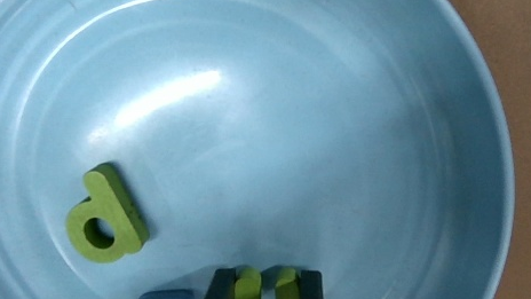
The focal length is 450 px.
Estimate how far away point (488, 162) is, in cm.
13.3
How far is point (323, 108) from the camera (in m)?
0.15
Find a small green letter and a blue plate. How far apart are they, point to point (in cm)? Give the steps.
Small green letter: pixel (109, 203), depth ~ 15.1 cm
Blue plate: pixel (197, 28), depth ~ 14.2 cm
Gap across the image ~ 6.6 cm
Depth gap = 15.1 - 14.2 = 0.9 cm
Total distance = sqrt(gap across the image**2 + depth gap**2) = sqrt(6.6**2 + 0.9**2) = 6.7 cm
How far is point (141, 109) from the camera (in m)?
0.15
